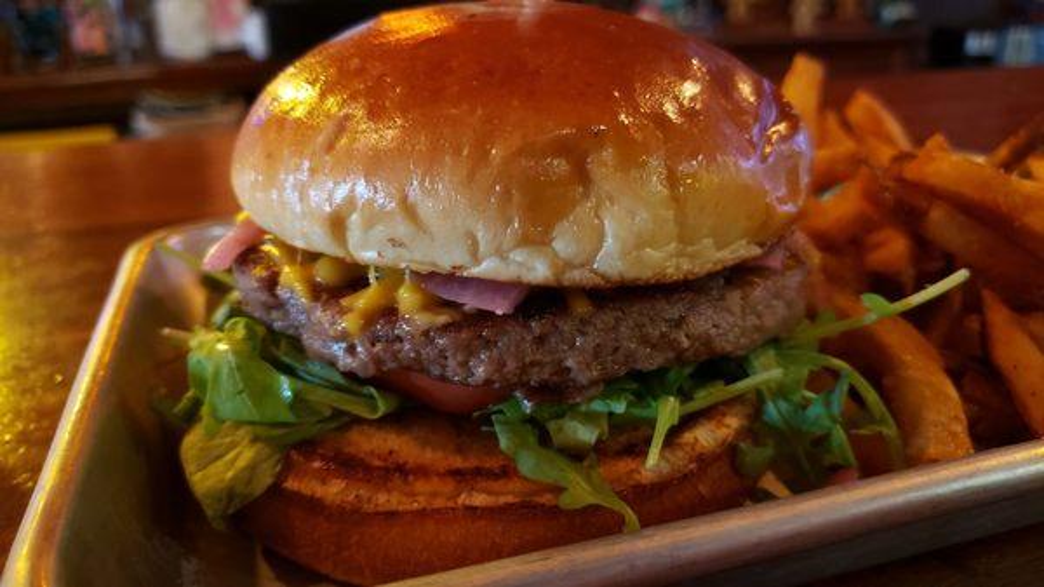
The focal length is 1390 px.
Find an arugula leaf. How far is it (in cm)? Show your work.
Position in the image: (267, 387)
Endpoints: (188, 357), (394, 410)
Size in pixels = √((394 − 188)² + (410 − 357)²) = 213 px
Physical size ≈ 4.4 cm
Distance = focal length × physical size / size in pixels = 1390 × 4.4 / 213 = 28.7 cm
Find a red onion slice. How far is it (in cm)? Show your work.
Position in the image: (475, 291)
Endpoints: (414, 277), (522, 298)
Size in pixels = √((522 − 414)² + (298 − 277)²) = 110 px
Physical size ≈ 2.1 cm
Distance = focal length × physical size / size in pixels = 1390 × 2.1 / 110 = 26.5 cm
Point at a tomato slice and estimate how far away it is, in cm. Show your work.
Position in the image: (441, 392)
Endpoints: (374, 378), (501, 399)
Size in pixels = √((501 − 374)² + (399 − 378)²) = 129 px
Physical size ≈ 2.6 cm
Distance = focal length × physical size / size in pixels = 1390 × 2.6 / 129 = 28.0 cm
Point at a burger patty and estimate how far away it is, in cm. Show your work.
Position in the image: (542, 328)
Endpoints: (249, 312), (803, 312)
Size in pixels = 803 − 249 = 554 px
Physical size ≈ 11.0 cm
Distance = focal length × physical size / size in pixels = 1390 × 11.0 / 554 = 27.6 cm
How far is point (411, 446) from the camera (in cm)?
28.2
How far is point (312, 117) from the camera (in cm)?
28.2
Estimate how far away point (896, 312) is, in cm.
31.3
